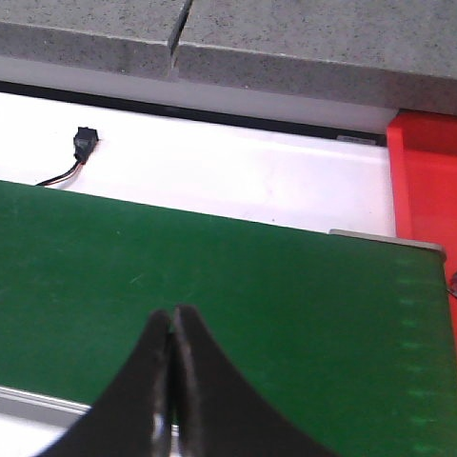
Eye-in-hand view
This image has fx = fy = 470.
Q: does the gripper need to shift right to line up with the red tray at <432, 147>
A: yes
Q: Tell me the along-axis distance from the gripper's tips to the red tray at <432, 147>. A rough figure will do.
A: About 37 centimeters along the axis.
